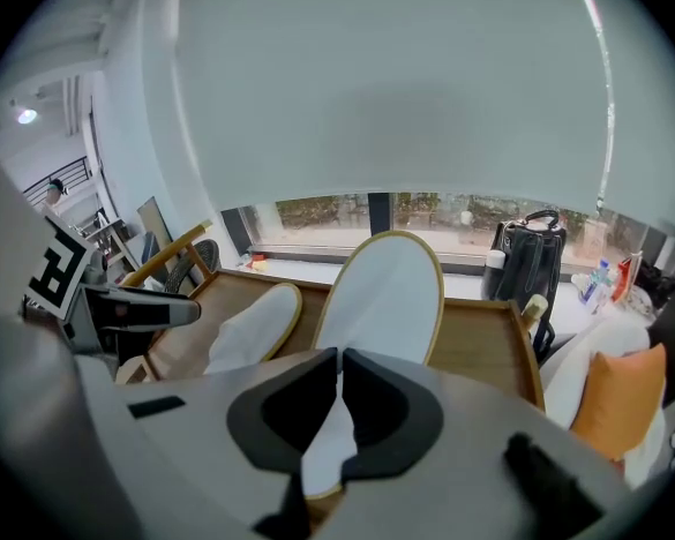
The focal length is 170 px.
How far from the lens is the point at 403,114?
357 mm

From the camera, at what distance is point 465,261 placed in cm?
65.1

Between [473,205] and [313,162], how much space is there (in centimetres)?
75.2

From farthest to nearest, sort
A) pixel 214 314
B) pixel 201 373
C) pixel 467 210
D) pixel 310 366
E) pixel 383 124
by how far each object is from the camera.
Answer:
pixel 467 210
pixel 383 124
pixel 214 314
pixel 201 373
pixel 310 366

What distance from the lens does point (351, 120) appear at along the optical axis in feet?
1.35

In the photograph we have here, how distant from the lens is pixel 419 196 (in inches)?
29.36

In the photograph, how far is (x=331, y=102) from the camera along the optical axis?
39.2 cm

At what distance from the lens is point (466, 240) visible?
764 mm

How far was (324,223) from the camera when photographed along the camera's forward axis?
1019 millimetres

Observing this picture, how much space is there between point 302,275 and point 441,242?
71.3cm

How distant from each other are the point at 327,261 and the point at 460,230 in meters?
0.71

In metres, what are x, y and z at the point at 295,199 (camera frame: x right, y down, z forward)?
(-0.162, -0.275, 0.635)

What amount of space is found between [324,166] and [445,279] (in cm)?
64.7

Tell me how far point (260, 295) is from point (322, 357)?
10.85 inches

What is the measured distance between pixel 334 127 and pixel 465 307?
0.57 meters

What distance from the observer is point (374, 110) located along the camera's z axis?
0.37 meters

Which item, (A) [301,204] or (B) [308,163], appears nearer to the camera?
(B) [308,163]

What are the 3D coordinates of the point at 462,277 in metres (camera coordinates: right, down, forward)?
(0.529, 0.035, 0.646)

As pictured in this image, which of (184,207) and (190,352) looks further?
(184,207)

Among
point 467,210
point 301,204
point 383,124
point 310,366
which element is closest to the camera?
point 310,366

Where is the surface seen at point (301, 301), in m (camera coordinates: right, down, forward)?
(-0.060, 0.053, 0.286)

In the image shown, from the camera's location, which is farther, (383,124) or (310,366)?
(383,124)

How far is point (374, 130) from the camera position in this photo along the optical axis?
16.16 inches
